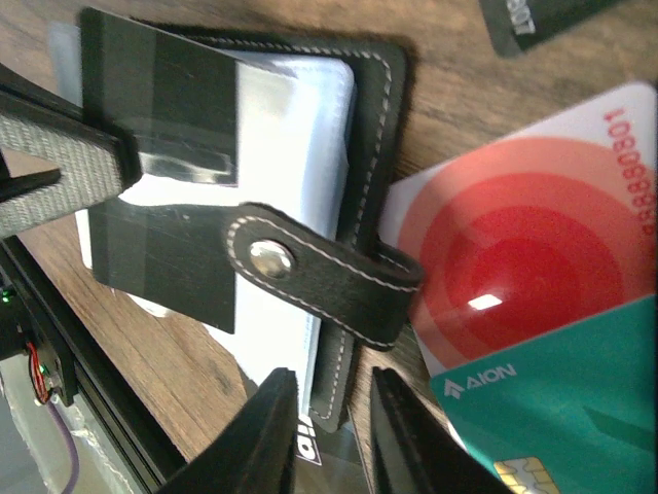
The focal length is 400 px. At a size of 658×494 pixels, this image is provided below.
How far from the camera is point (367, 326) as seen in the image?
83 millimetres

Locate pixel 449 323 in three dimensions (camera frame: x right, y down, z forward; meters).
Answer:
(0.027, 0.017, 0.088)

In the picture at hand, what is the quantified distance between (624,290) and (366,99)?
2.28 inches

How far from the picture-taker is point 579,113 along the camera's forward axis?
0.206ft

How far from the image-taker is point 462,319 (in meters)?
0.086

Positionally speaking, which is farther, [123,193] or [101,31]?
[123,193]

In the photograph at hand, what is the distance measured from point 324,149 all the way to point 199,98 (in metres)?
0.034

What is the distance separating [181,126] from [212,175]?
14 millimetres

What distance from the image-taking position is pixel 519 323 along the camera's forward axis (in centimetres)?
7.7

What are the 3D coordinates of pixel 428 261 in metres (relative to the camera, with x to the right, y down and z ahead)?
(0.022, 0.003, 0.088)

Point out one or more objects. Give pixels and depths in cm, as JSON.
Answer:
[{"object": "teal card", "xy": [576, 413], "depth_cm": 7.4}, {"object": "red circle", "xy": [514, 248], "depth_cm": 7.5}]

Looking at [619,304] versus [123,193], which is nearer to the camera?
[619,304]

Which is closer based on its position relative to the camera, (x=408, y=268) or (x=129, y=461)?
(x=408, y=268)

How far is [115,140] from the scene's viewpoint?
4.13 inches

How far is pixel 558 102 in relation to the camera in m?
0.064

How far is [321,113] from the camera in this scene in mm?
83

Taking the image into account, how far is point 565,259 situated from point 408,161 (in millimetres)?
35

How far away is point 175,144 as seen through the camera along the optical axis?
4.03 inches
